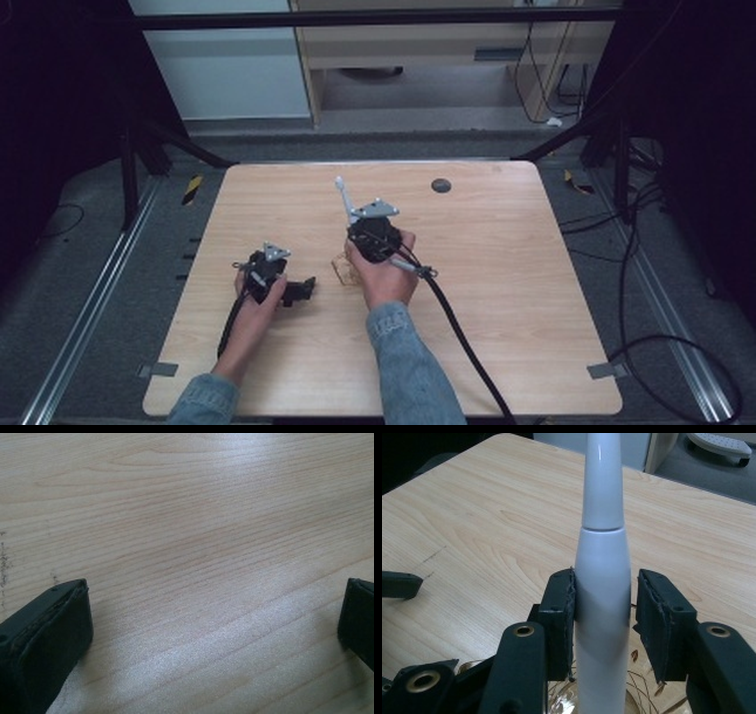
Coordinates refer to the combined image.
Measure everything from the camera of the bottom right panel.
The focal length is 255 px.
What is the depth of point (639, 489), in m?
0.355
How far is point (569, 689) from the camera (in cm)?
19.3
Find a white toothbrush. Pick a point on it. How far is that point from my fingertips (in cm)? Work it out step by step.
Where the fingertips would meet: at (605, 588), depth ≈ 11.2 cm
White toothbrush: at (603, 579), depth ≈ 8.9 cm
Forward = object depth − fingertip depth = 8.9 − 11.2 = -2.3 cm
Right of the fingertips ≈ -0.2 cm
Down from the fingertips ≈ -0.5 cm
Straight-line distance = √(forward² + right² + down²) = √((-2.3)² + (-0.2)² + (-0.5)²) = 2.4 cm
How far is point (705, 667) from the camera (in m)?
0.061
